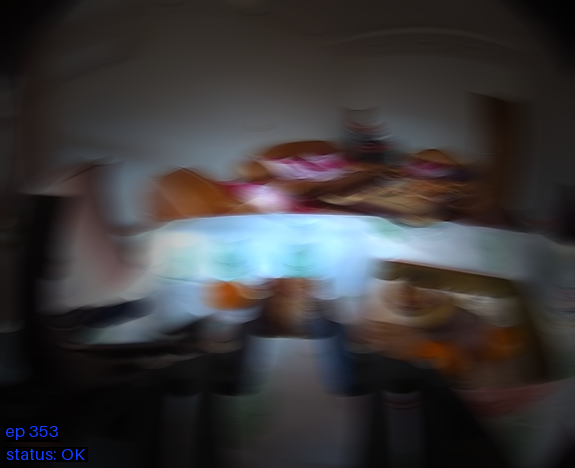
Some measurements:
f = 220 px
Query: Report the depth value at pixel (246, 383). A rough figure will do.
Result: 64 mm.
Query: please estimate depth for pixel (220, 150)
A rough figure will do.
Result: 2302 mm.
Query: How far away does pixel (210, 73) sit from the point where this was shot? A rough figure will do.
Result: 1828 mm.
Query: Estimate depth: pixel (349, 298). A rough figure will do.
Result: 241 mm.
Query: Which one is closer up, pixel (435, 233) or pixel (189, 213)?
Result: Pixel (435, 233).
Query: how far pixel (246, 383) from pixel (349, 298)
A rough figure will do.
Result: 196 mm.
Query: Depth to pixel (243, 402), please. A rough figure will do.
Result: 139 mm.
